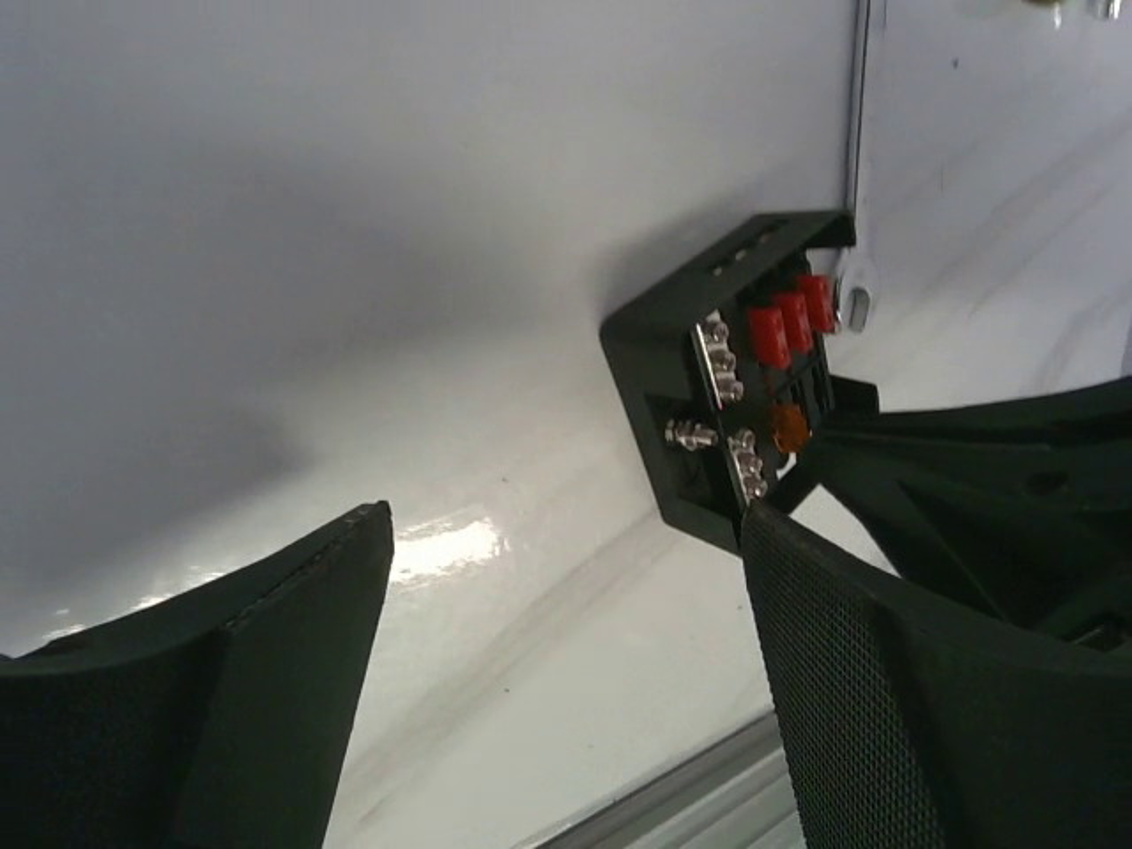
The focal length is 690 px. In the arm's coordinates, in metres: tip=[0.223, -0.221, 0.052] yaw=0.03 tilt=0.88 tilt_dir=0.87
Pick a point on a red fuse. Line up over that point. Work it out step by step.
Red fuse: pixel (768, 328)
Going straight down, the gripper lands at: (436, 461)
Offset right in the image ≈ 0.096 m
Offset up in the image ≈ 0.030 m
Image right, in the arm's axes = (cos(yaw), sin(yaw)) = (cos(0.03), sin(0.03)) = (1.000, 0.030)
Image up, in the arm's axes = (-sin(yaw), cos(yaw)) = (-0.030, 1.000)
Move = offset right · image right + offset up · image up = 0.096 · (1.000, 0.030) + 0.030 · (-0.030, 1.000) = (0.095, 0.033) m
Goal = tip + move = (0.223, -0.221) + (0.095, 0.033) = (0.318, -0.188) m
Distance to move = √(0.095² + 0.033²) = 0.101 m
Lined up already (within 0.02 m)? 0.101 ≥ 0.02, so no
